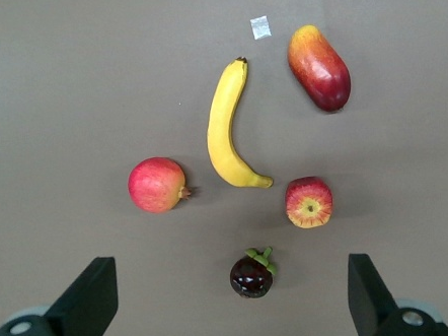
### What's the spacing between the jaw tips and the banana, in inches?
15.4 inches

### How far in front of the tool tip does the pinkish-red round fruit @ [156, 182] sit along the gripper's pointing direction, ignoring sideways offset, in inches?
14.2 inches

### Which way, and how far, should the hand shift sideways to be centered on the oblong red-and-yellow fruit @ [318, 66], in inches?
right: 3.4 inches

### Must the jaws be moved left so they line up with the pinkish-red round fruit @ [156, 182]? Reply YES or NO.
YES

### how far up or down should you move the gripper, in its own frame, to line up on the oblong red-and-yellow fruit @ [318, 66], in inches?
up: 3.8 inches

